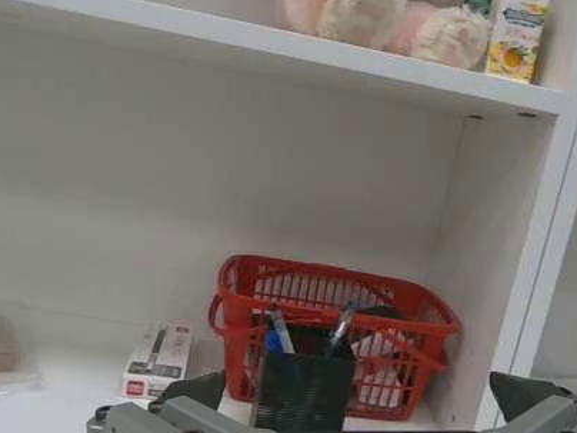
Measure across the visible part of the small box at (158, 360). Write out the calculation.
Real size ~ 5.4 cm
Edge pixels: (129, 360), (187, 360)
Size in the image = 187 - 129 = 58 px
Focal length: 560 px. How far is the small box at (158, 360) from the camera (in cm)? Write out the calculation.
Distance from the camera = focal length * real size / size in the image = 560 * 5.4 / 58 = 52.1 cm
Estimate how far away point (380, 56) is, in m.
0.400
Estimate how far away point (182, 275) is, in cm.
64.3
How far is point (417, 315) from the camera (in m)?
0.640
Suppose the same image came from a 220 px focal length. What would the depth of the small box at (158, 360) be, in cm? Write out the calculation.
Distance from the camera = focal length * real size / size in the image = 220 * 5.4 / 58 = 20.5 cm
